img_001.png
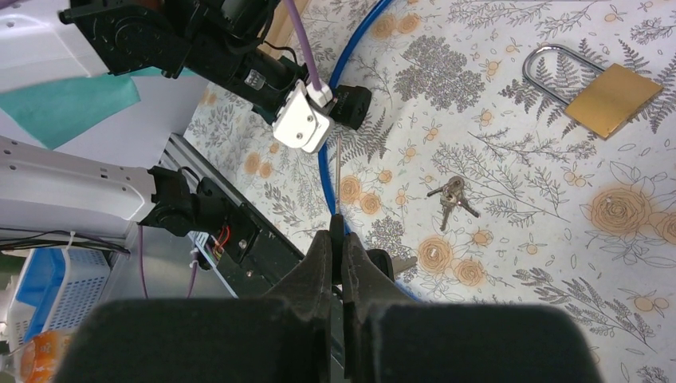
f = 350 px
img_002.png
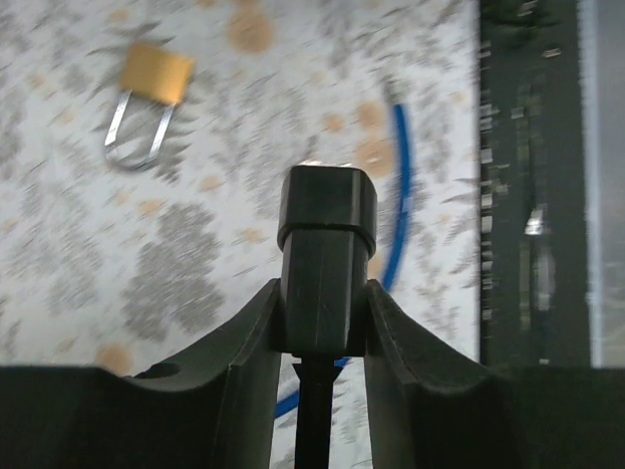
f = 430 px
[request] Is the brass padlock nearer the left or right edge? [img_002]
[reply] left
